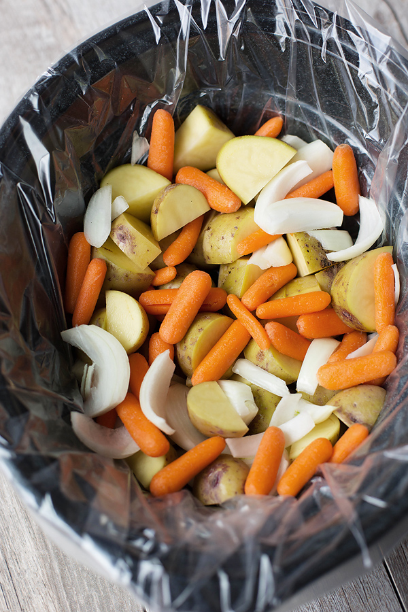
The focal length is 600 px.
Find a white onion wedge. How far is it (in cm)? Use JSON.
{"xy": [103, 368], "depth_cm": 37.4}
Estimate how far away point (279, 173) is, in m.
0.414
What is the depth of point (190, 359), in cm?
39.2
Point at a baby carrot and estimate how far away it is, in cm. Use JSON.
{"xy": [75, 268], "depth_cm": 40.4}
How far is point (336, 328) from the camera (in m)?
0.406
